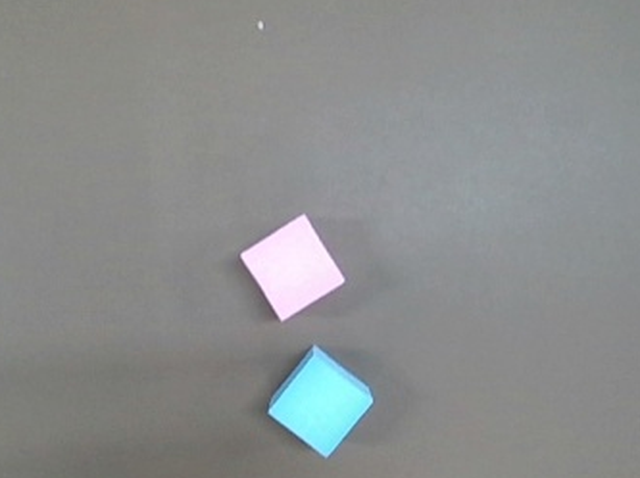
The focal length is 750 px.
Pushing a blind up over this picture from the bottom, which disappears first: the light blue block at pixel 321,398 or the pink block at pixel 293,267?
the light blue block
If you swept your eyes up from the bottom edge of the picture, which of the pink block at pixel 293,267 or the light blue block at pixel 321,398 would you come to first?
the light blue block
